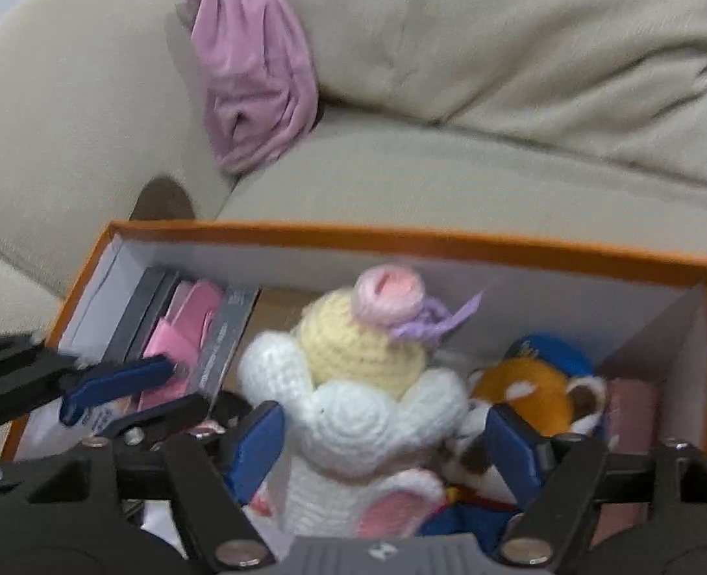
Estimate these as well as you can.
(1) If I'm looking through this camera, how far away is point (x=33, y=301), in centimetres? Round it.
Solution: Estimated at 31 centimetres.
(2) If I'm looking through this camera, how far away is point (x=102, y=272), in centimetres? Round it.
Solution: Estimated at 25 centimetres.
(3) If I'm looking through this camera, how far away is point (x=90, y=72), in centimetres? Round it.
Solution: Estimated at 38 centimetres.
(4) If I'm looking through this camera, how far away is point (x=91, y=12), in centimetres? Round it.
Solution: Estimated at 38 centimetres.
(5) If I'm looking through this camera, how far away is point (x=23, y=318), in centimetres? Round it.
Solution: Estimated at 30 centimetres.
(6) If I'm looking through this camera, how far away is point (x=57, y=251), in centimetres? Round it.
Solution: Estimated at 35 centimetres.
